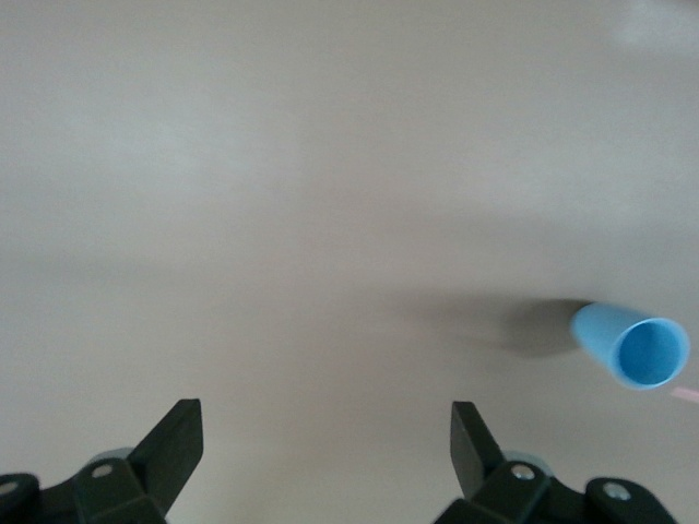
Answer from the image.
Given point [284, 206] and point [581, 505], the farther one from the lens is point [284, 206].
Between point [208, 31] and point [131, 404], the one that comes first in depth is point [208, 31].
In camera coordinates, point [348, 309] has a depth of 52.5 centimetres.
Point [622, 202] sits 50.8 centimetres from the camera.
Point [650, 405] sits 56.1 centimetres from the camera.
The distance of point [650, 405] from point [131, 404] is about 68.4 centimetres.
